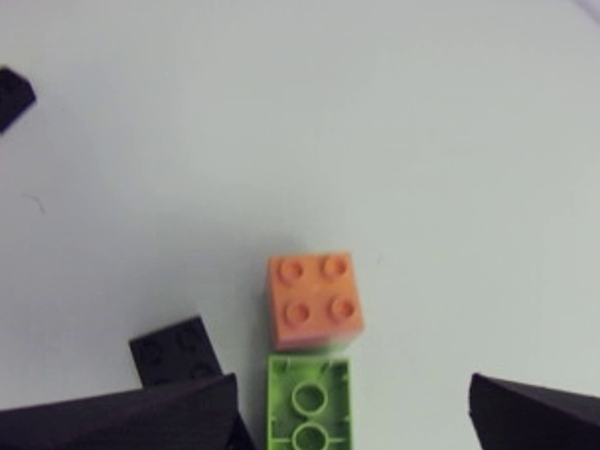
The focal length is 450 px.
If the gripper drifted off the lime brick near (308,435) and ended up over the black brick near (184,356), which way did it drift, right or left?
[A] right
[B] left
[B] left
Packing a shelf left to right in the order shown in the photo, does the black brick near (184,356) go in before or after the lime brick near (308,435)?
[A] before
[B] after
[A] before
